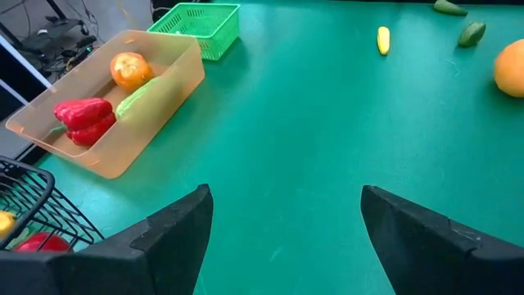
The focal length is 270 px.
From the fingertips, the distance to the red pepper @ (86, 115) comes to three hundred eighty-three millimetres.
From the fingertips, the distance to the orange fruit @ (510, 58) comes to three hundred sixty-four millimetres.
From the fingertips, the distance to the green cucumber @ (473, 31) comes to four hundred forty-three millimetres.
